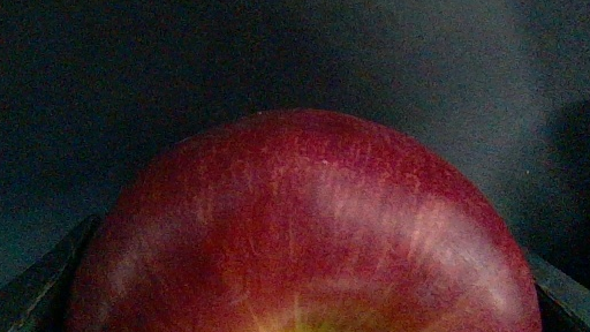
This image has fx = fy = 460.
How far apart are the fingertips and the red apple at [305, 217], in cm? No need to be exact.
4 cm.
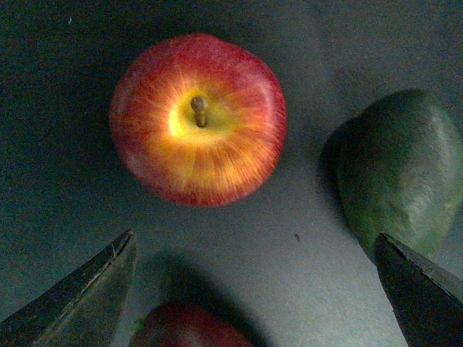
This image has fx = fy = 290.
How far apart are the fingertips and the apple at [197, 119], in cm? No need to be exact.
6 cm.
